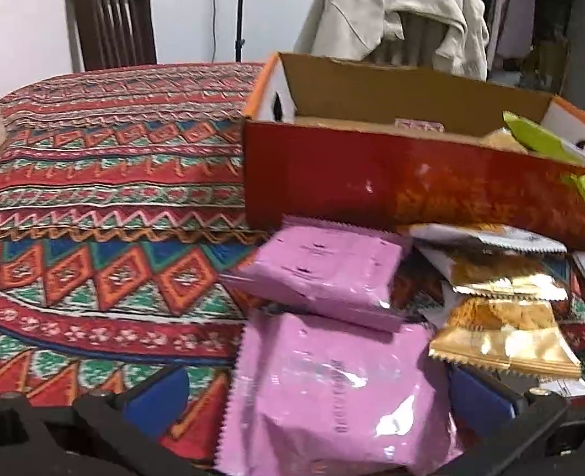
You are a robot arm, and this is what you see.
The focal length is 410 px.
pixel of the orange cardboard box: (380, 174)
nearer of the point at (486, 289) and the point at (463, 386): The point at (463, 386).
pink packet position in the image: (336, 396)
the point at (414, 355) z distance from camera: 15 cm.
